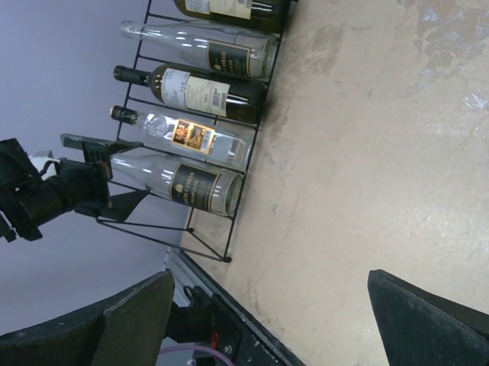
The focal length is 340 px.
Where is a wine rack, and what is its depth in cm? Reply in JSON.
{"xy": [213, 255], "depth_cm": 70.2}
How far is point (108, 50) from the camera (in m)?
0.718
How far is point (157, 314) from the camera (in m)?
0.121
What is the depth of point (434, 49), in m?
0.381
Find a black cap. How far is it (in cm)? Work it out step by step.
Pixel: (124, 114)
Opposite edges: (110, 110), (137, 119)
Apparent span = sqrt((137 - 110)**2 + (119 - 110)**2) = 28 px
Actual span ~ 5.7 cm
Distance from the camera = focal length * actual span / apparent span = 340 * 5.7 / 28 = 69.2 cm
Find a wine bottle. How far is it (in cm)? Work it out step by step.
Pixel: (225, 48)
Opposite edges: (193, 64), (202, 21)
Apparent span = sqrt((202 - 193)**2 + (64 - 21)**2) = 44 px
Actual span ~ 8.0 cm
Distance from the camera = focal length * actual span / apparent span = 340 * 8.0 / 44 = 61.8 cm
